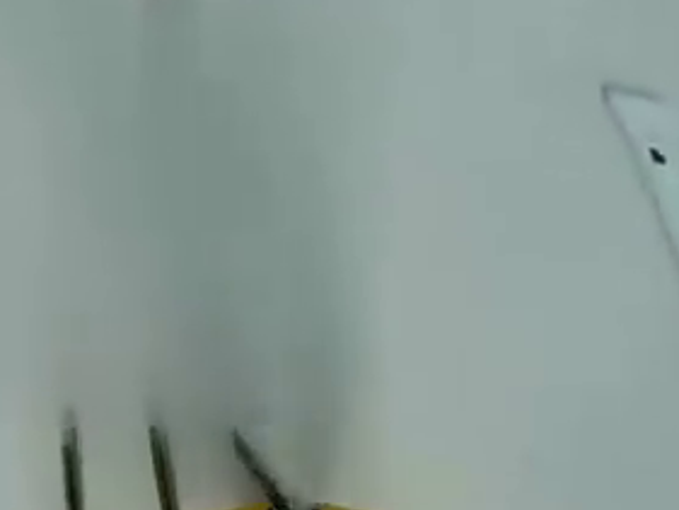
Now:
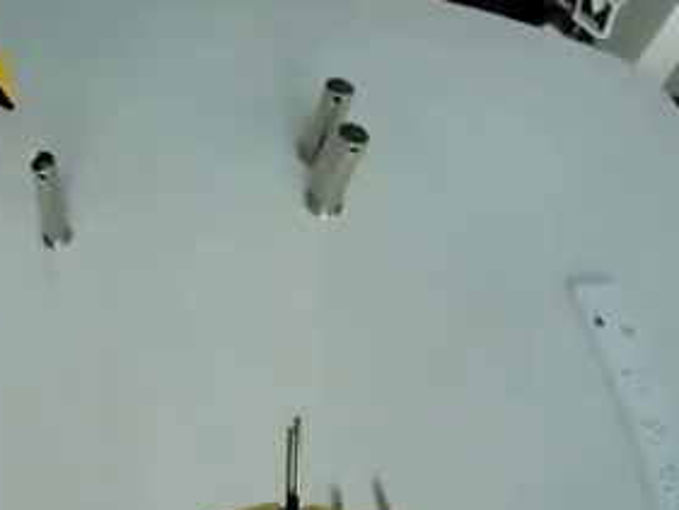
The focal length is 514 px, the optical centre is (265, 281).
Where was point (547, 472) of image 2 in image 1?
[547, 415]
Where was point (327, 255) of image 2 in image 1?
[150, 26]
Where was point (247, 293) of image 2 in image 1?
[6, 93]
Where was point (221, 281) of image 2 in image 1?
out of view
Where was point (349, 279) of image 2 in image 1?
[178, 56]
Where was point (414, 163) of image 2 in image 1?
out of view
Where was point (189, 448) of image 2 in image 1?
out of view
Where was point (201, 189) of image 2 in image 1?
out of view
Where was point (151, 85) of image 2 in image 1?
out of view
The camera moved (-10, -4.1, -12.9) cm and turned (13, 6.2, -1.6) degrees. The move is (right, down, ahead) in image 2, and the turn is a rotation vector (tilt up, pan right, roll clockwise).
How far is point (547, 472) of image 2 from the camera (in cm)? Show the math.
In image 1: (547, 415)
Lens distortion: too large to triangulate
Estimated depth ≈ 26.3 cm
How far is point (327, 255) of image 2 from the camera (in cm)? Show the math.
In image 1: (150, 26)
Lens distortion: too large to triangulate
Estimated depth ≈ 31.6 cm
